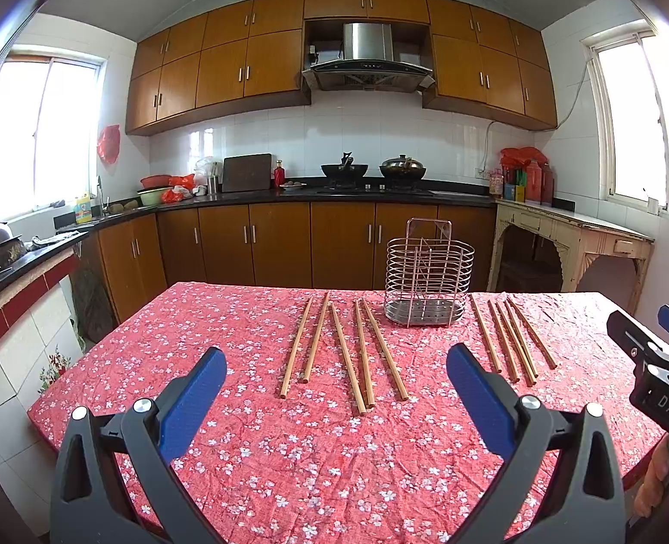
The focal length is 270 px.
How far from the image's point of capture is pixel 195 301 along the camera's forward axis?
0.50 meters

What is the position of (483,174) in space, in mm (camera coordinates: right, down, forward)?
(1237, -814, 1861)

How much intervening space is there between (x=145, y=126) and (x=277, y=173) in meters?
1.28

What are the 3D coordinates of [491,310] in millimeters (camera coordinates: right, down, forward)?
(319, 78, 469)

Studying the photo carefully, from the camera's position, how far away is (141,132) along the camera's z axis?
1674 mm

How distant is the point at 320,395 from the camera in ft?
0.94

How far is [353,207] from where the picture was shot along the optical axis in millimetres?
1493

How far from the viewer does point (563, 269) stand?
786 mm

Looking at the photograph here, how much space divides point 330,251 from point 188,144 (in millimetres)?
1690

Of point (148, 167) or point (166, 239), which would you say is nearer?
point (166, 239)

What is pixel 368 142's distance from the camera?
1868mm

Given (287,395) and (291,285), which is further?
(291,285)

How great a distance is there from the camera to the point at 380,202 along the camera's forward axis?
1.48 m

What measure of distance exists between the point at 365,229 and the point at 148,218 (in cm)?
148.7

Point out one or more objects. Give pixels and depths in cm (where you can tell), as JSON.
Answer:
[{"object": "wire utensil holder", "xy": [429, 279]}, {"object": "counter", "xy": [252, 423], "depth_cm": 24.1}]

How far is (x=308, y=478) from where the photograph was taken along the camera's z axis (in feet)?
0.60

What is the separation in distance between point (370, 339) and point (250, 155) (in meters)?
1.96

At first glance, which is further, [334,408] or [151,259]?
[151,259]
